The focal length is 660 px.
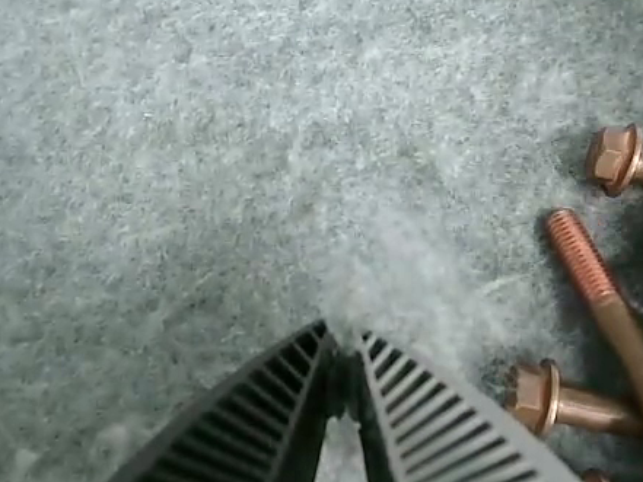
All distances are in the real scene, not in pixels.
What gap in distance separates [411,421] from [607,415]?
80 millimetres

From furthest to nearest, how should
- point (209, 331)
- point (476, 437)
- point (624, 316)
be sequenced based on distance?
point (209, 331) > point (624, 316) > point (476, 437)

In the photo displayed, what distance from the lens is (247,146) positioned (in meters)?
0.197

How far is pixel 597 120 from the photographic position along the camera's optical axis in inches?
7.45

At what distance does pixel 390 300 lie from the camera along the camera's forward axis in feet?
0.582

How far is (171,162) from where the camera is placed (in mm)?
197

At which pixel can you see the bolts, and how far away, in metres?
[627, 347], 0.156 metres

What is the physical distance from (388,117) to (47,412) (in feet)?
0.406

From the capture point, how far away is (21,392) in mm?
179

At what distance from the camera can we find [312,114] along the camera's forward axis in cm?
19.8

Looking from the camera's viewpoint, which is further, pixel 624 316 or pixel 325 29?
pixel 325 29

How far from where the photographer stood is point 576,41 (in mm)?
199

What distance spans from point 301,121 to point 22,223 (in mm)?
85

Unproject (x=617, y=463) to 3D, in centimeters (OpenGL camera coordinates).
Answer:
(7.3, -5.5, -15.9)

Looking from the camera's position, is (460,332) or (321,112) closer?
(460,332)

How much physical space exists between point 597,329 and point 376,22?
0.114m

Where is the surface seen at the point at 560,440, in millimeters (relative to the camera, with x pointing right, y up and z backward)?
(60, -50, -162)

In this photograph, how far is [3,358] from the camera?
0.598 ft
